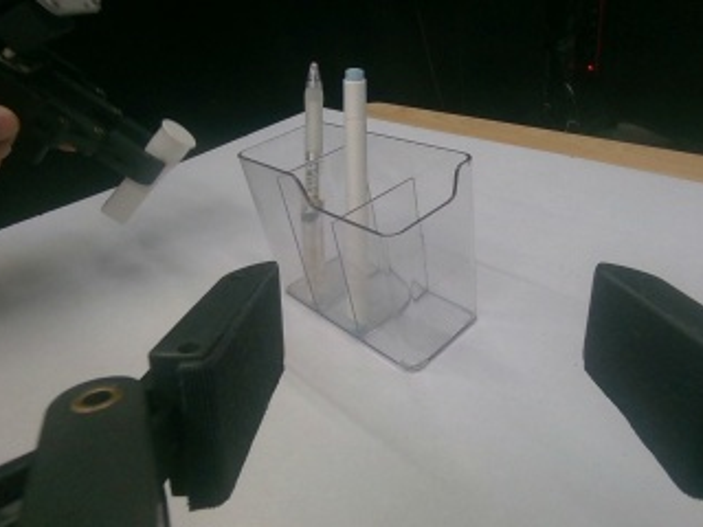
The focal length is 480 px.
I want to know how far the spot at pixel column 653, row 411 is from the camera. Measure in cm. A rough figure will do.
8 cm

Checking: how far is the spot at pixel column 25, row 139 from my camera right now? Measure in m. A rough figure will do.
0.32 m

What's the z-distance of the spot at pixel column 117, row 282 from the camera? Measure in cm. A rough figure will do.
39 cm

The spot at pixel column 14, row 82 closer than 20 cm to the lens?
no

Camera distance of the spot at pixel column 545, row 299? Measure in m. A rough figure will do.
0.28 m

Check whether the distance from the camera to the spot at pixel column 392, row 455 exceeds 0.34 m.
no

